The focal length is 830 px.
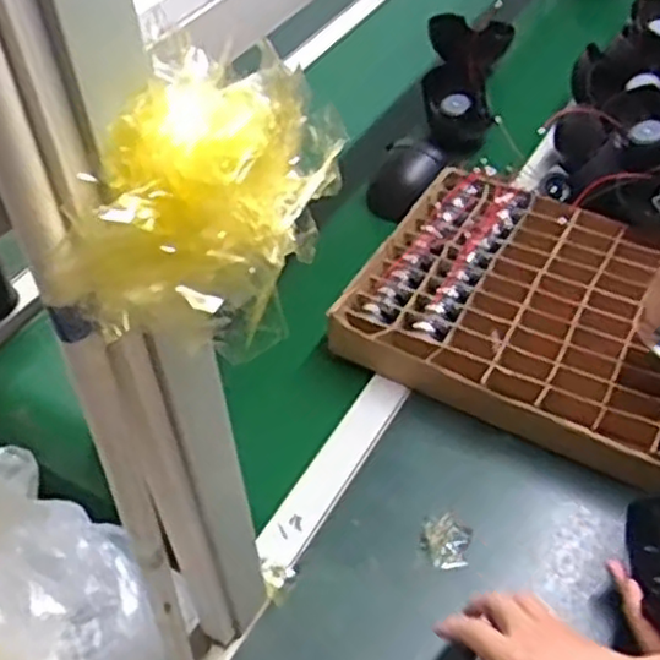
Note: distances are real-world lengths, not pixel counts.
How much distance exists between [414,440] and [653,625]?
282 mm

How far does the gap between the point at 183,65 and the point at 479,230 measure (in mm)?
643

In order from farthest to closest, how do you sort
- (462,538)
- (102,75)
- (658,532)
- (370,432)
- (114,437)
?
1. (370,432)
2. (462,538)
3. (658,532)
4. (114,437)
5. (102,75)

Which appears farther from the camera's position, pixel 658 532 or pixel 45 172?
pixel 658 532

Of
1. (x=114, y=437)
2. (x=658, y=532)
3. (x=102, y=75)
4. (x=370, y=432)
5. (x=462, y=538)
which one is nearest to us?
(x=102, y=75)

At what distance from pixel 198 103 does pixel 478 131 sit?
2.836 ft

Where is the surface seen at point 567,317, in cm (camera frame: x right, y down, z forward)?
(24.8, -1.3, 86.1)

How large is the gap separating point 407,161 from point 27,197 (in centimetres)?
77.9

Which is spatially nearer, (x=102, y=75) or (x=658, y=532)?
(x=102, y=75)

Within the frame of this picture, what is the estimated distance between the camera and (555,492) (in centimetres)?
78.2

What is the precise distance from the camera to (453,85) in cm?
113.9

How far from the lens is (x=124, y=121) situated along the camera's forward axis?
337 mm

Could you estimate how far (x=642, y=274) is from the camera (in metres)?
0.896

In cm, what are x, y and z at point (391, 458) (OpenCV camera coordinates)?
(6.0, 12.5, 81.6)

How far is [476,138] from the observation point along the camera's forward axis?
1137 millimetres

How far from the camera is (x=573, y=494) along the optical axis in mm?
779

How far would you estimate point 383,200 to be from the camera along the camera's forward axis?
1.072 metres

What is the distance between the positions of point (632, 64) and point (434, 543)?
29.18 inches

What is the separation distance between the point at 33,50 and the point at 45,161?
47mm

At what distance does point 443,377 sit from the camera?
816 millimetres

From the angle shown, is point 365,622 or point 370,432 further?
point 370,432

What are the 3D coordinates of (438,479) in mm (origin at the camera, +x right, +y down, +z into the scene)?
(104, 141, 796)

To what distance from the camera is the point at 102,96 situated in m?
0.327
